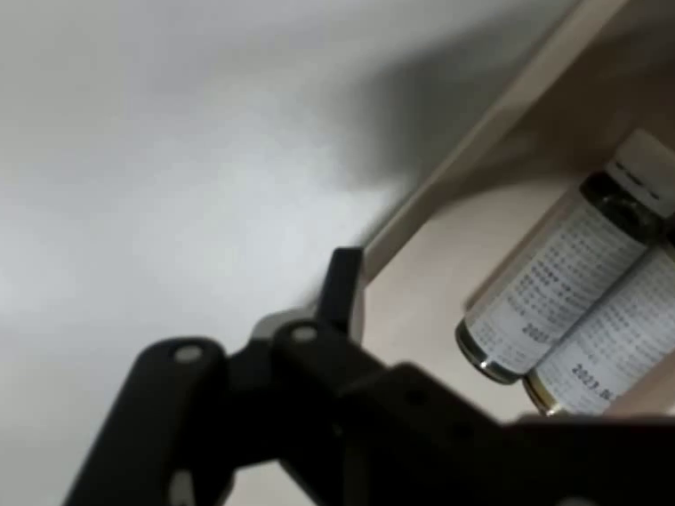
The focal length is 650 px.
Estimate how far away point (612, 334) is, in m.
0.178
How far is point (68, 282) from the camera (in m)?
0.213
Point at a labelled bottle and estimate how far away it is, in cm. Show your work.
Position in the image: (605, 223)
Endpoints: (469, 361), (674, 153)
Size in the image = sqrt((674 - 469)**2 + (361 - 153)**2) = 292 px
Physical size ~ 7.9 cm
Distance = focal length * physical size / size in the image = 650 * 7.9 / 292 = 17.6 cm
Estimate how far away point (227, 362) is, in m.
0.109
